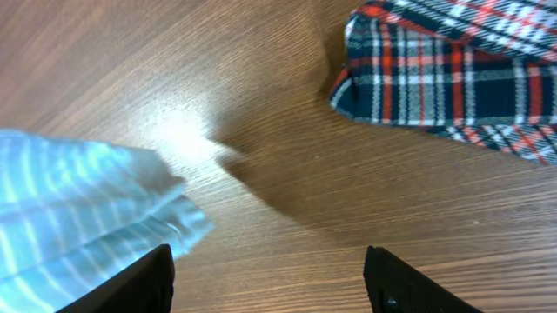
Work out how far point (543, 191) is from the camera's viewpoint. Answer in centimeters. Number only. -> 17.7
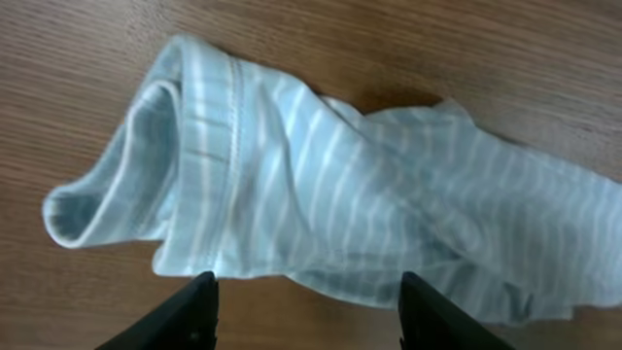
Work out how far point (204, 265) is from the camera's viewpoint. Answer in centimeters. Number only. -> 12.7
